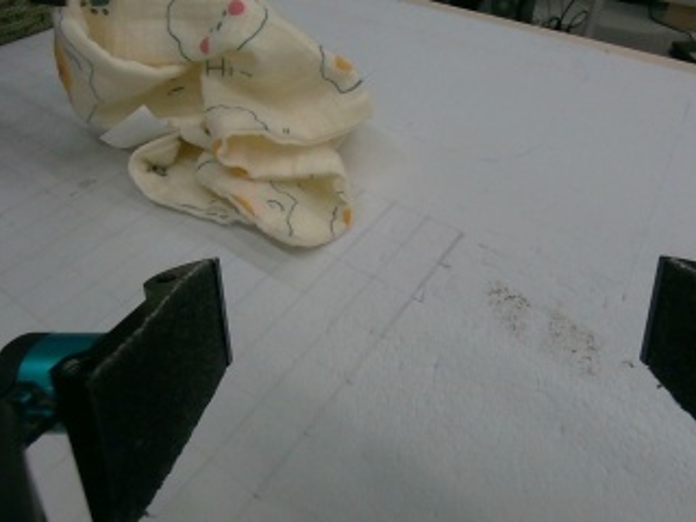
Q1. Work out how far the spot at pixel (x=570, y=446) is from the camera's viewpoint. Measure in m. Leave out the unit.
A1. 0.153

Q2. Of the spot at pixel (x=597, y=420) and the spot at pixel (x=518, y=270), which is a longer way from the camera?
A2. spot at pixel (x=518, y=270)

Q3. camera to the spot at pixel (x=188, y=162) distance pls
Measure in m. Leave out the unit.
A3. 0.263

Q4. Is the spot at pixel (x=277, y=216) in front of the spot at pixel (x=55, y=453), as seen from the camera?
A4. No

